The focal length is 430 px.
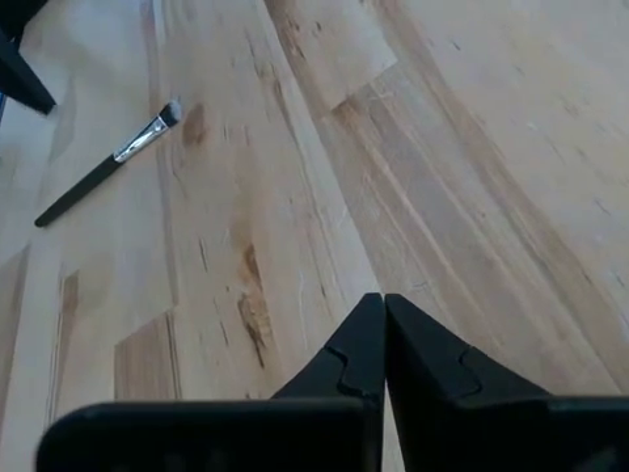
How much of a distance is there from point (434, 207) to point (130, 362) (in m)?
0.15

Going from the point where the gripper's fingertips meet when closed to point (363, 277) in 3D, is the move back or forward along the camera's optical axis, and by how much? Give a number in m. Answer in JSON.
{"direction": "forward", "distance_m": 0.033}

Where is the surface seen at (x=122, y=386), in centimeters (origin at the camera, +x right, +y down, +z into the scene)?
(-8.3, 6.5, 19.0)

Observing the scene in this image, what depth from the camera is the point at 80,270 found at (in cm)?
25.0

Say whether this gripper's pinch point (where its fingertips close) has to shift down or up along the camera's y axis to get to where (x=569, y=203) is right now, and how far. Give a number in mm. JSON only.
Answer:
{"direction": "up", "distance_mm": 28}

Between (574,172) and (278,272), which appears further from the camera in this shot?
(278,272)

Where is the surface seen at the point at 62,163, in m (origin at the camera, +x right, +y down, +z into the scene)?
(-0.186, -0.054, 0.327)

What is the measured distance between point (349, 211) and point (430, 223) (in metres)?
0.03

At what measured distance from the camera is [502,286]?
114 millimetres

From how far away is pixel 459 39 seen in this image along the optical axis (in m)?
0.16

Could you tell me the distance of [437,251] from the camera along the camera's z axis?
0.13 metres

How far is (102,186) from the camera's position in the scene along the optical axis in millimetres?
276

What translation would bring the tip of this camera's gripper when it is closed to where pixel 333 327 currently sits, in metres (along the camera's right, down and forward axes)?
(-0.013, 0.011, 0.032)

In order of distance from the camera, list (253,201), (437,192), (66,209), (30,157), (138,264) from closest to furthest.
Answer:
(437,192)
(253,201)
(138,264)
(66,209)
(30,157)

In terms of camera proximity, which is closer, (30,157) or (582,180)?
(582,180)

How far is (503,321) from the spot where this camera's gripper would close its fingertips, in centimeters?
3.2

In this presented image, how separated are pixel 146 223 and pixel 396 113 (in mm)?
144

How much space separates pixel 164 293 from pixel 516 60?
0.17m

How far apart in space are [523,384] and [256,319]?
11.3 cm

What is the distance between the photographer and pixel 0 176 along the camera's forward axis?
0.40 m

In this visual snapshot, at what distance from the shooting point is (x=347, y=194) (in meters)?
0.16

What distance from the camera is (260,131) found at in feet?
0.67

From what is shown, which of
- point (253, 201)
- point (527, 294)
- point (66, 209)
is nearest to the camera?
point (527, 294)

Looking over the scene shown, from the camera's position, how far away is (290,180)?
180mm

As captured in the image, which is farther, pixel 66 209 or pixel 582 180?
pixel 66 209

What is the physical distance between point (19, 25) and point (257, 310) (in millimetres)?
614

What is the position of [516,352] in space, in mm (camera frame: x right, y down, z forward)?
(52, 30, 105)
